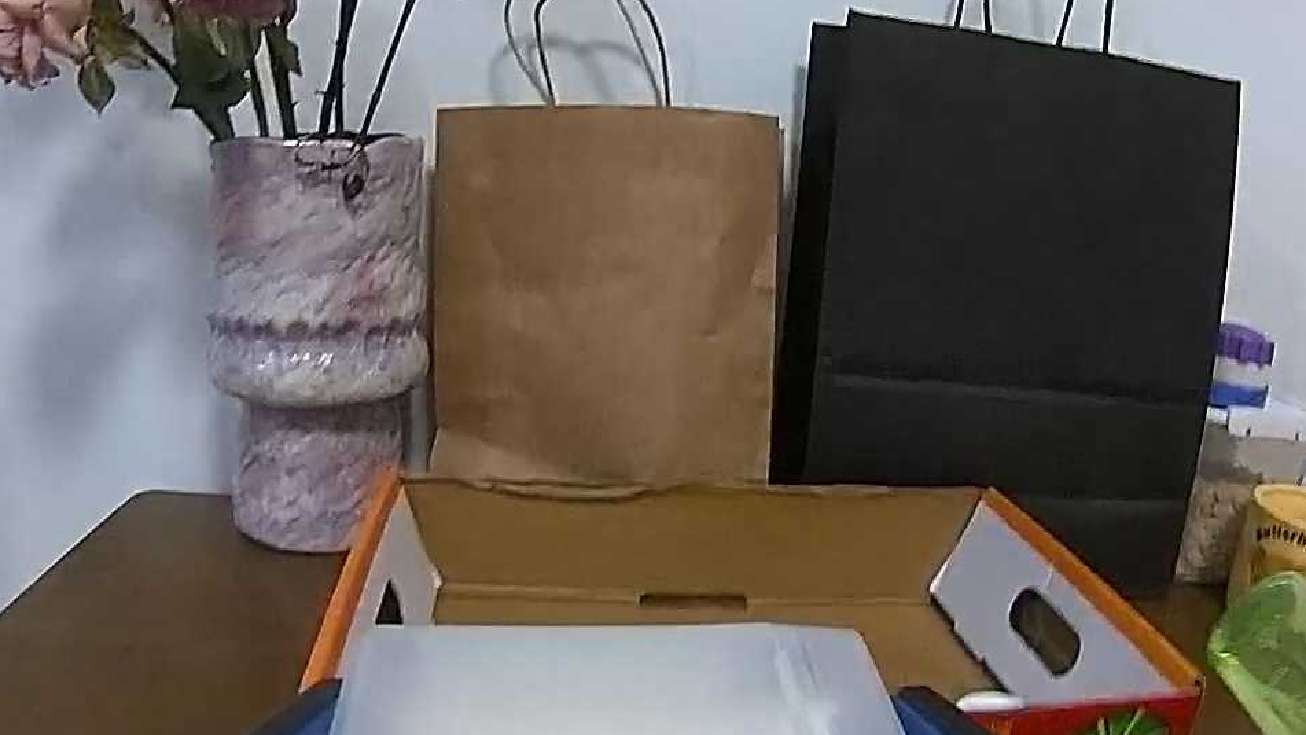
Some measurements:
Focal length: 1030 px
Input: In a vertically flipped version of this photo, is the vase on the left or right?
Output: left
Input: With 12 o'clock as straight ahead, which is closer to the direction of the vase for a viewer in front of the camera looking back at it: 3 o'clock or 9 o'clock?
Output: 3 o'clock
